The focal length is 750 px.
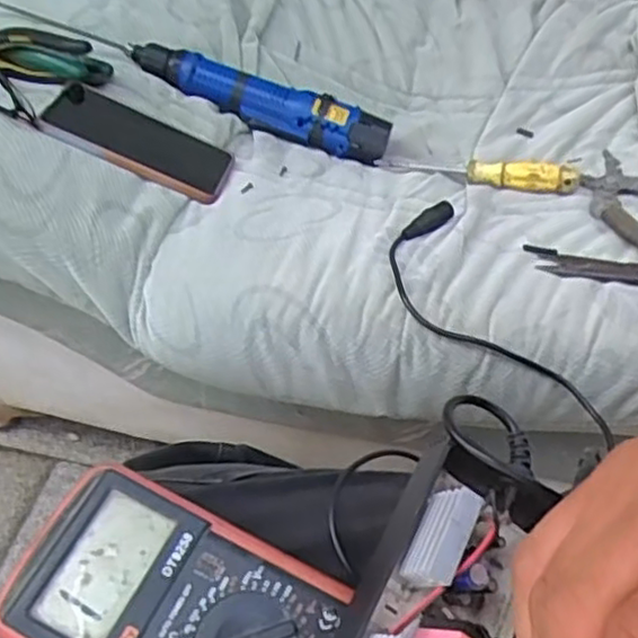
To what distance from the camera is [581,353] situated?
56.7 centimetres

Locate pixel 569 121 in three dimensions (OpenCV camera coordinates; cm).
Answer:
(25.8, -20.3, 76.8)

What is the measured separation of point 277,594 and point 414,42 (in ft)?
2.27

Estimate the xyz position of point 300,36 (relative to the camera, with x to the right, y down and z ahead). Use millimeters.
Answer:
(-20, -304, 818)

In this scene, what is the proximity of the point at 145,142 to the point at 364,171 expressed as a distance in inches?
8.37

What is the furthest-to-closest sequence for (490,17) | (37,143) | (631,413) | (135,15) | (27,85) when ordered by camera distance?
(490,17), (135,15), (27,85), (37,143), (631,413)

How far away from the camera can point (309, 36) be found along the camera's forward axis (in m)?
0.82

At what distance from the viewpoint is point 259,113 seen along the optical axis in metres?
0.76

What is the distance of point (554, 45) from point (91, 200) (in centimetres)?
53.6

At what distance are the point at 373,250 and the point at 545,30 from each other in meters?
0.41

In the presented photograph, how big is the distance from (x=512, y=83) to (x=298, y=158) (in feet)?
0.84

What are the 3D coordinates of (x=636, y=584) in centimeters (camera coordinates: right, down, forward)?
(7.1, 5.9, 16.3)

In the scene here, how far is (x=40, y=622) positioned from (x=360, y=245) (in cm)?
40.8

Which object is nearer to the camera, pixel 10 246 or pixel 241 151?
pixel 10 246

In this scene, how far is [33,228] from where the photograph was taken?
61.3 centimetres

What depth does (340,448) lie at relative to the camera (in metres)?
0.77

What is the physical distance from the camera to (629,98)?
30.25 inches

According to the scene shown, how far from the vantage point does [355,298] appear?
597 millimetres

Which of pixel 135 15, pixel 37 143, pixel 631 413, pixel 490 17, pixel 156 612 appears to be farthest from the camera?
pixel 490 17

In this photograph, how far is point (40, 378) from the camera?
81.2 centimetres

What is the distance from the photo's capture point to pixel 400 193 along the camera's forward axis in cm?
71.8

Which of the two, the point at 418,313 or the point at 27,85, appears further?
the point at 27,85

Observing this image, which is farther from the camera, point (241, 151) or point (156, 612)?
point (241, 151)
